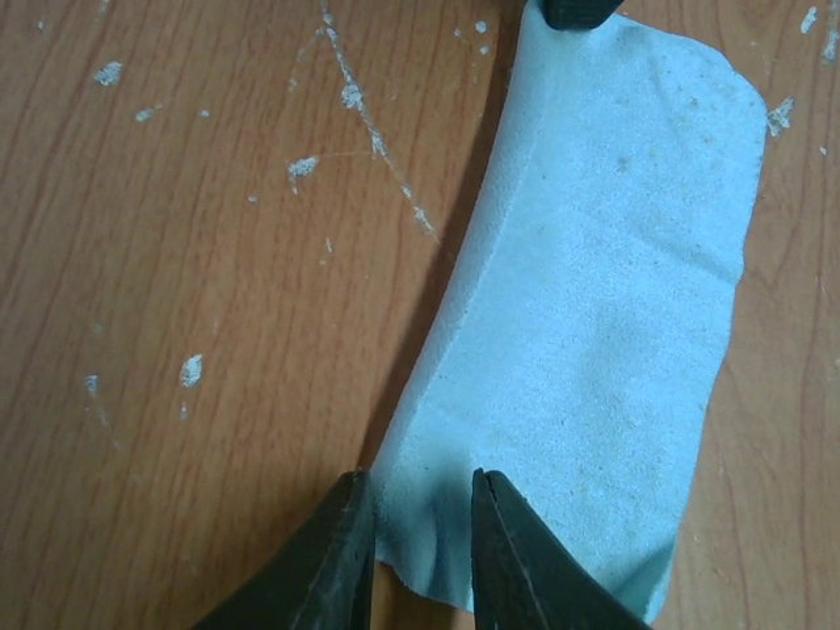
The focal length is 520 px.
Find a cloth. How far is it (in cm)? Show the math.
Pixel: (567, 368)
Opposite edges: (448, 289), (721, 357)
Apparent span = sqrt((721 - 448)^2 + (357 - 289)^2) = 281 px
Real span ≈ 6.4 cm
Depth = focal length * real span / apparent span = 520 * 6.4 / 281 = 11.8 cm
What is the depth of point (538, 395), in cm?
10.7
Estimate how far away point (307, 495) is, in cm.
9.8
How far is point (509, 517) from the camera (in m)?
0.073
